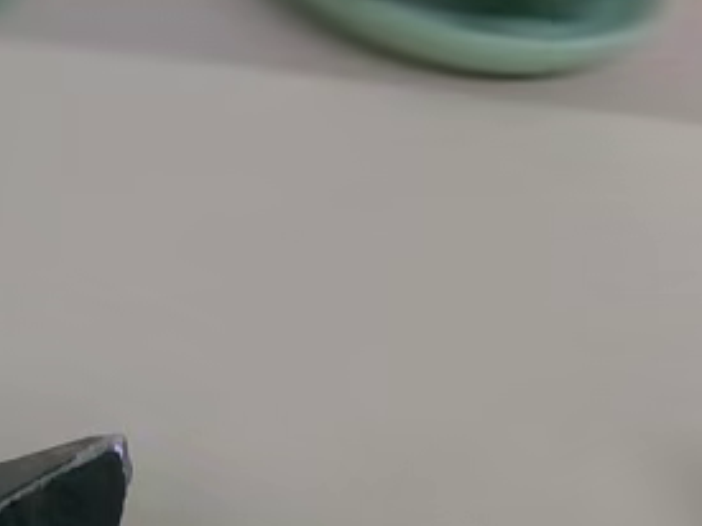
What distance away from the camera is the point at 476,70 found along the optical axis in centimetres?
43.8

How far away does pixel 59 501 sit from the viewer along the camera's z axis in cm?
8.3

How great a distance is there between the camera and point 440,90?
0.42m

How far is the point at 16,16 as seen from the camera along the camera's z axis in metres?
0.40

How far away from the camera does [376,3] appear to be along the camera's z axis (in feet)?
1.43

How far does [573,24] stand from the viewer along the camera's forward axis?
447mm
